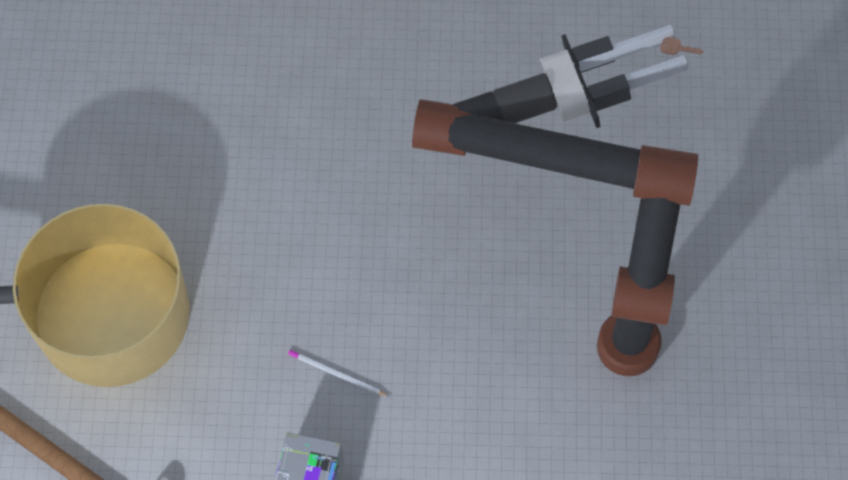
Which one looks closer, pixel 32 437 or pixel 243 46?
pixel 32 437

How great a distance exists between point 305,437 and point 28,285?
1.313 ft

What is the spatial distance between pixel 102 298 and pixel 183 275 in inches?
4.14

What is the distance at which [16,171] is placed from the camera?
230.7 centimetres

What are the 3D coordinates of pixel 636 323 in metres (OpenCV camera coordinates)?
(0.248, 0.097, 2.065)

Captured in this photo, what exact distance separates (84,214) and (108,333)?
155 mm

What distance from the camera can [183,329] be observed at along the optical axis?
7.220 ft

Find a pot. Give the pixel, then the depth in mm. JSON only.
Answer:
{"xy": [101, 294], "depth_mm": 2234}

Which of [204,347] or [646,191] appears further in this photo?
[204,347]

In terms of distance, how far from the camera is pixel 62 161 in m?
2.313

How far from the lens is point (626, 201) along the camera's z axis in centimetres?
228.6

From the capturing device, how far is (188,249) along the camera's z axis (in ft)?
7.423

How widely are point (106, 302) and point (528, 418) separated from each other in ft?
1.803

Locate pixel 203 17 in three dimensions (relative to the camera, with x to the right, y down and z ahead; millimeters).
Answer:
(-299, -301, 2397)

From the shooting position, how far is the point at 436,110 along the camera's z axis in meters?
2.099

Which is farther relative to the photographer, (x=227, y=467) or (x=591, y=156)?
(x=227, y=467)

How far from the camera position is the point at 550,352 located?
2.205 meters

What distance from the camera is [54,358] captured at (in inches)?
83.94
